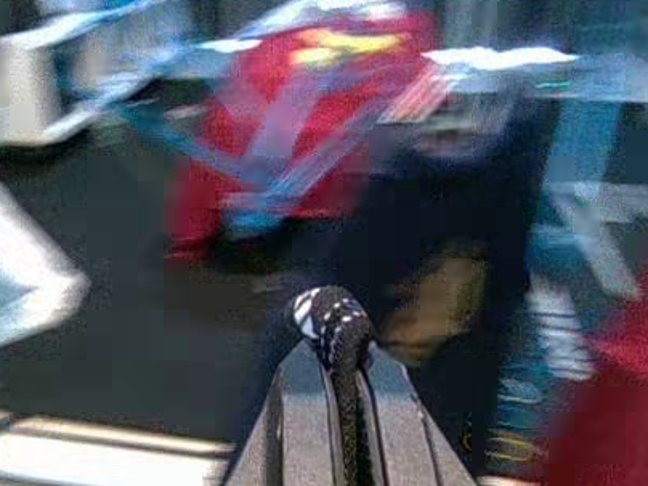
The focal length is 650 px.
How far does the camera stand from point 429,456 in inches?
2.96

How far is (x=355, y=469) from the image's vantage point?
3.19 inches

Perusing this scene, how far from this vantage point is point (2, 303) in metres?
0.444

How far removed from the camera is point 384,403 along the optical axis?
0.267 ft

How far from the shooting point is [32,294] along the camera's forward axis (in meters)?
0.446

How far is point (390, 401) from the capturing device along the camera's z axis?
0.268ft

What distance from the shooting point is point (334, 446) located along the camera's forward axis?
79 mm
